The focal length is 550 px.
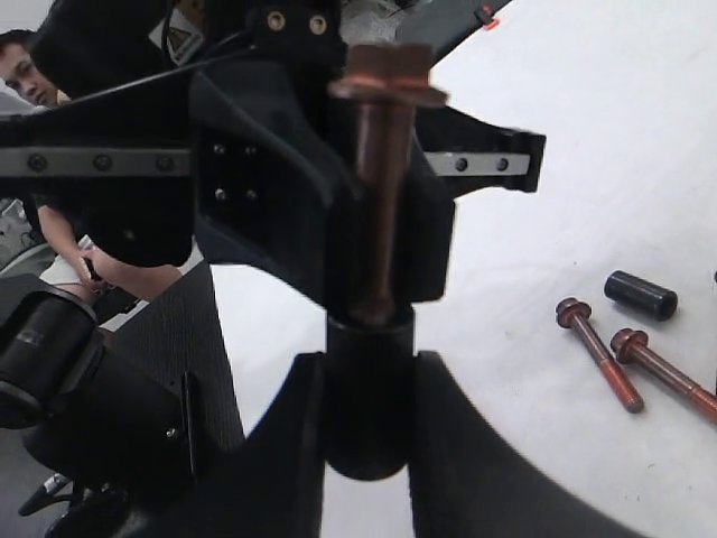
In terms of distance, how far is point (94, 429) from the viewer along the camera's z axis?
1.439 feet

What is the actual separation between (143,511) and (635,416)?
36.6 cm

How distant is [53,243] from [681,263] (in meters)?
1.890

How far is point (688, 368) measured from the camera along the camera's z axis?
0.906 ft

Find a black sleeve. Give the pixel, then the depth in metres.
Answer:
(369, 386), 0.104 metres

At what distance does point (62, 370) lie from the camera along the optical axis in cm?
42.2

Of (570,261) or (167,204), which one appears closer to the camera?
(167,204)

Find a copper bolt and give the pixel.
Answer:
(382, 169)

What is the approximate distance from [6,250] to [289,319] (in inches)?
89.19

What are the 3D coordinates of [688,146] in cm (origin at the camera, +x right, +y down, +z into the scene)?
(22.0, -6.7, 37.5)

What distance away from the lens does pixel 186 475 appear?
430 millimetres

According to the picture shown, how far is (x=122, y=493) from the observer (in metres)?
0.454

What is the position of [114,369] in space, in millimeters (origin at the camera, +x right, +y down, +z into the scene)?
(-205, 102, 454)

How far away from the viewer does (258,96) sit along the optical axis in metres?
0.112

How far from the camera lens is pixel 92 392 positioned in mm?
434

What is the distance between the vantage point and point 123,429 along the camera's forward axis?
45.1cm

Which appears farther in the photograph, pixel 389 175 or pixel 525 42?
pixel 525 42

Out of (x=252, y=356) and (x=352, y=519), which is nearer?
(x=352, y=519)

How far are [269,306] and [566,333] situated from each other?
0.986 feet
